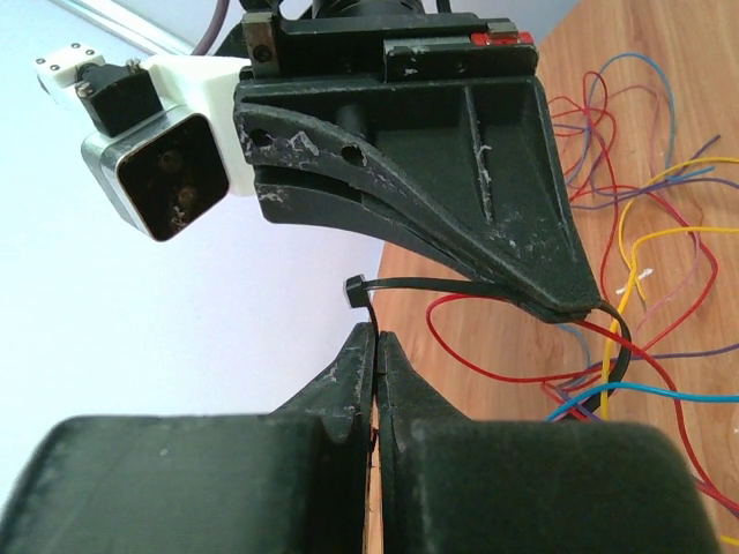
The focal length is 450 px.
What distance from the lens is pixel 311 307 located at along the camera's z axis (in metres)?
0.664

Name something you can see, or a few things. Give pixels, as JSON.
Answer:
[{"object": "black zip tie", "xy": [485, 287]}, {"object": "wires", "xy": [499, 377]}]

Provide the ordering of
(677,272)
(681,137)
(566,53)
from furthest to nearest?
(566,53) > (681,137) > (677,272)

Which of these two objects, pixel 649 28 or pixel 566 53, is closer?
pixel 649 28

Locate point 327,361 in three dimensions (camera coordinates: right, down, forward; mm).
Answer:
(-70, 114, 639)

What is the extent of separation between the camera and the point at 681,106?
305 mm

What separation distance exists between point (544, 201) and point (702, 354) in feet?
0.525

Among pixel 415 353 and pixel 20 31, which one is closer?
pixel 415 353

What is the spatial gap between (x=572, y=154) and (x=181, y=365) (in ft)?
1.591

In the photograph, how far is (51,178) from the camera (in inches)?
22.00

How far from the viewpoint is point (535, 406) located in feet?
1.030

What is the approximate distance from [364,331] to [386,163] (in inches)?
2.03

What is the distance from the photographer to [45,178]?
21.84 inches

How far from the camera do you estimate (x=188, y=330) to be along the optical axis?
22.28 inches

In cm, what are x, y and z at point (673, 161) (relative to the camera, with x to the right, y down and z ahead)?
(19.6, -7.9, 29.3)

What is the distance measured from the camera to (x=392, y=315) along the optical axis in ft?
1.962

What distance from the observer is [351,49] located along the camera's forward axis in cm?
15.1

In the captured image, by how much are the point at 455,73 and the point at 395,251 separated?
0.541 m
